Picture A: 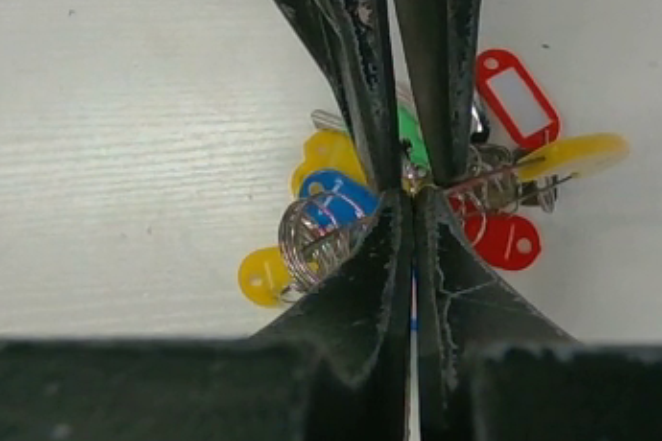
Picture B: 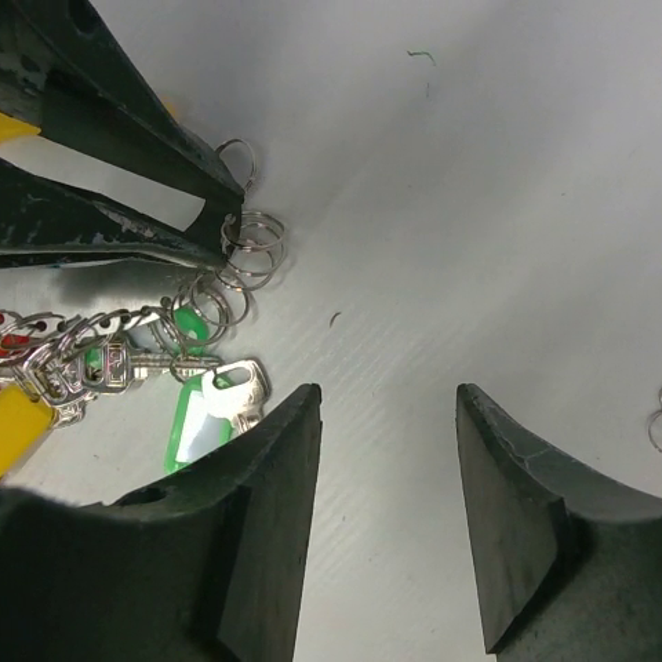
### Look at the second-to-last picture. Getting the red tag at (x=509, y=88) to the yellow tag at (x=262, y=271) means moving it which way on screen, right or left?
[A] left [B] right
A

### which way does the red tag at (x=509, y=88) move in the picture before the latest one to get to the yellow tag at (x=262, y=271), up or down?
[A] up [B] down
B

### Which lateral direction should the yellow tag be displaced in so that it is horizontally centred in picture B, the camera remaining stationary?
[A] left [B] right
B

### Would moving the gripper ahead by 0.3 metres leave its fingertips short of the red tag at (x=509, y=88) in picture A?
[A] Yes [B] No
B

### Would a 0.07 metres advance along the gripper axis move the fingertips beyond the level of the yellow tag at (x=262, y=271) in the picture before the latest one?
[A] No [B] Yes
B

